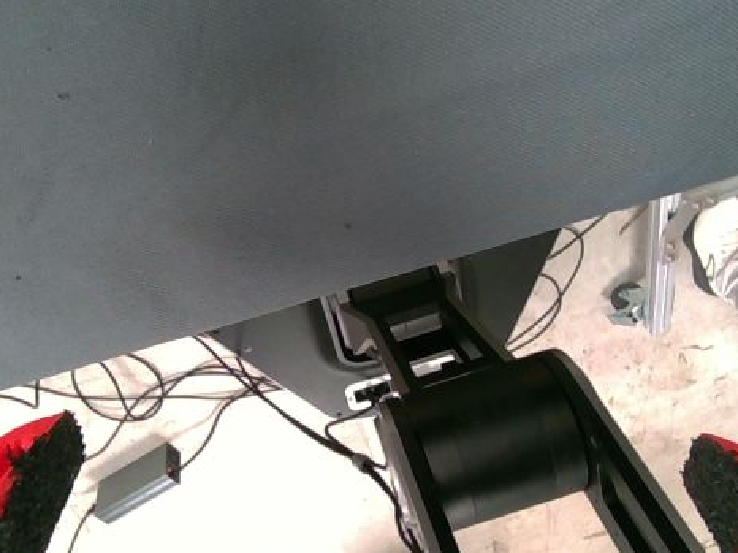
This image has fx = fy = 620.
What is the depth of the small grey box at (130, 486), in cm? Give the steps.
Real size ≈ 23.0 cm
Edge pixels: (95, 507), (179, 458)
Size in the image = √((179 - 95)² + (507 - 458)²) = 97 px
Distance from the camera = focal length × real size / size in the image = 620 × 23.0 / 97 = 147.0 cm
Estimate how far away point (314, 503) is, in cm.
161.4
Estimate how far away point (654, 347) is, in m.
1.491
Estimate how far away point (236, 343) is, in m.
0.917
